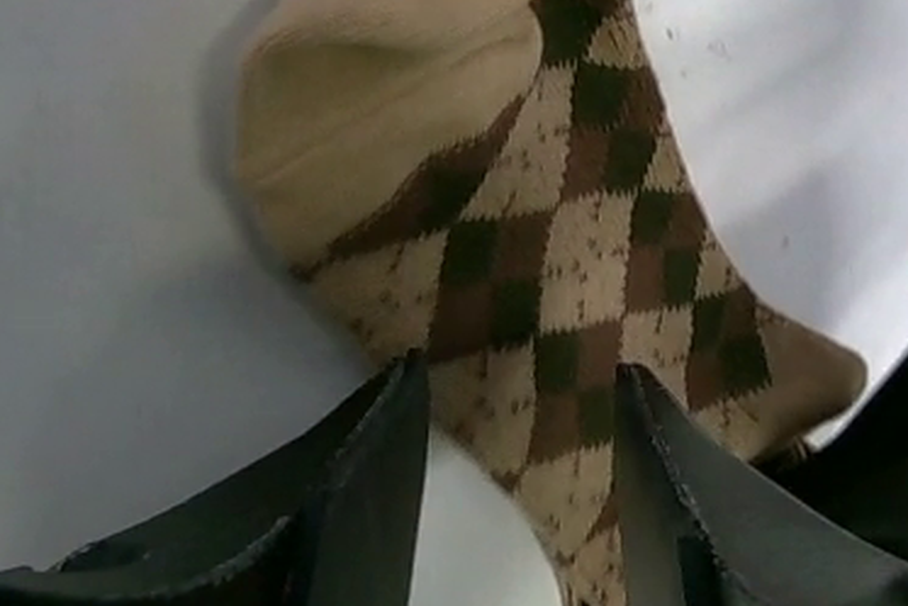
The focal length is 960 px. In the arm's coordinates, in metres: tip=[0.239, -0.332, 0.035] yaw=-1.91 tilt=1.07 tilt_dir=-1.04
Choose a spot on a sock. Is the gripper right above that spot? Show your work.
Sock: at (514, 215)
Going straight down, the gripper lands at: (442, 361)
Error right in the image ≈ 0.014 m
Error up in the image ≈ 0.024 m
Image right, in the arm's axes = (cos(yaw), sin(yaw)) = (cos(-1.91), sin(-1.91)) = (-0.333, -0.943)
Image up, in the arm's axes = (-sin(yaw), cos(yaw)) = (0.943, -0.333)
Move = error right × image right + error up × image up = 0.014 × (-0.333, -0.943) + 0.024 × (0.943, -0.333) = (0.018, -0.021) m
Target = tip + move = (0.239, -0.332) + (0.018, -0.021) = (0.257, -0.353) m
Distance to move = √(0.018² + (-0.021)²) = 0.028 m
Lined up (within 0.02 m)? 0.028 ≥ 0.02, so no
